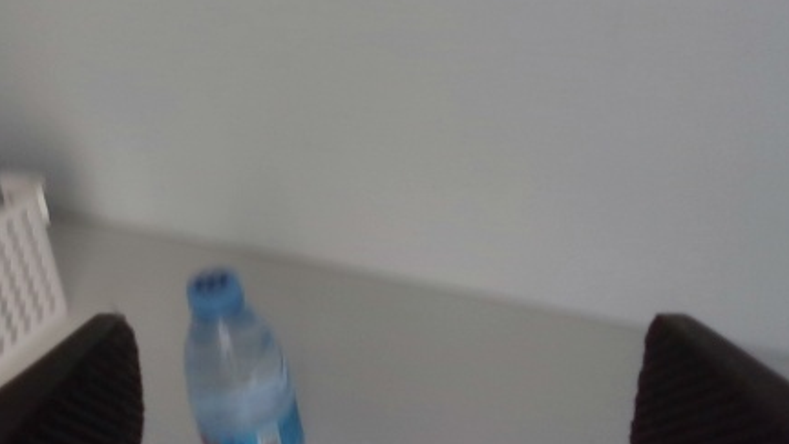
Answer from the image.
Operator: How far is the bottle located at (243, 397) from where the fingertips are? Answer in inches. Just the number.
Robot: 14.8
